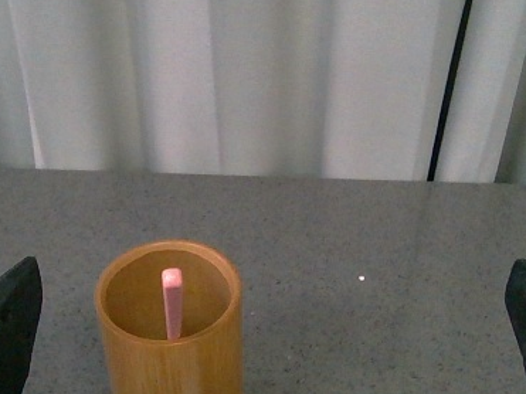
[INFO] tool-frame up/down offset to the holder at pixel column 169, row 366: down by 16.5 centimetres
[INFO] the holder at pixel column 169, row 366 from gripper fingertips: 20.3 centimetres
